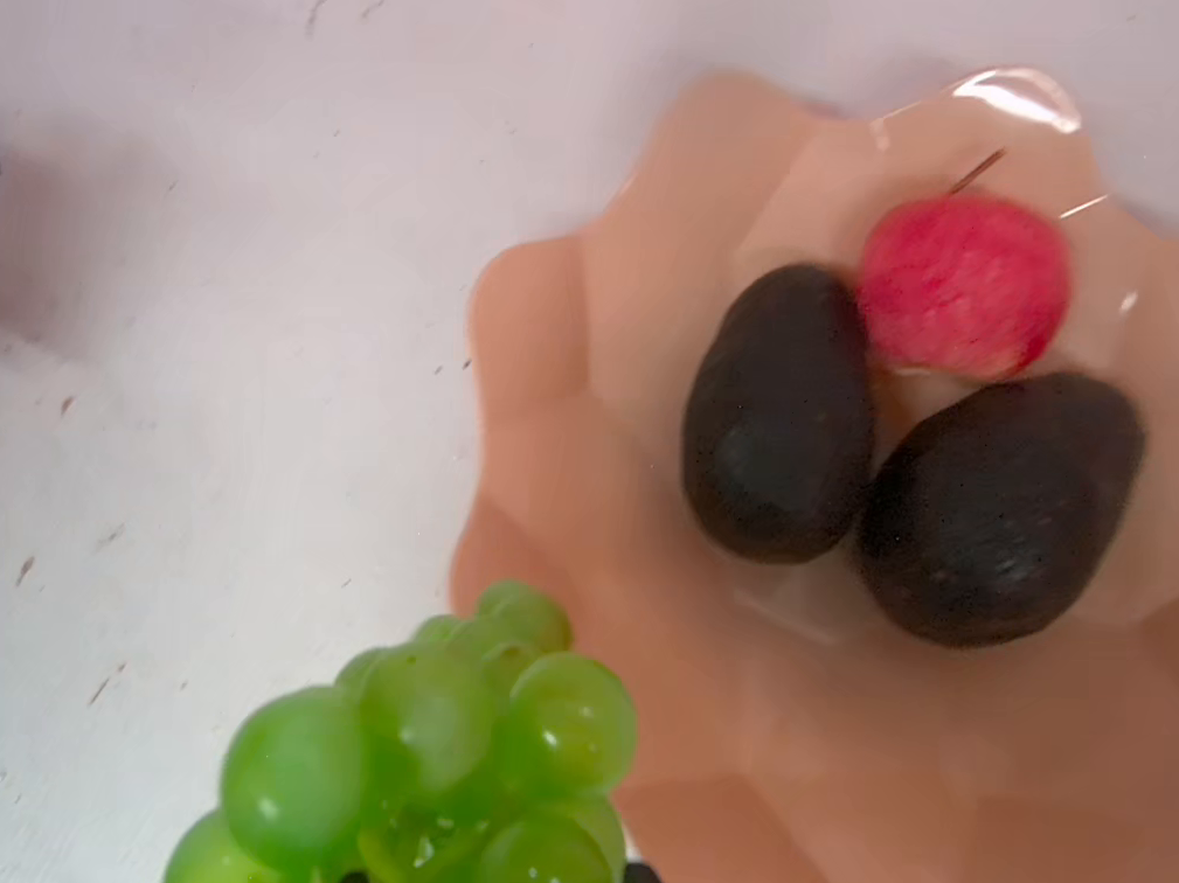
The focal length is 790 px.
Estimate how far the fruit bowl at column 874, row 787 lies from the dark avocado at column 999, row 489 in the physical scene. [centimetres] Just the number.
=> 9.1
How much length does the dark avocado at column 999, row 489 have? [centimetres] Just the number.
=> 8.3
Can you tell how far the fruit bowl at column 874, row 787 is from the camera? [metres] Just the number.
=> 0.238
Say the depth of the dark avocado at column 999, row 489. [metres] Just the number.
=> 0.215
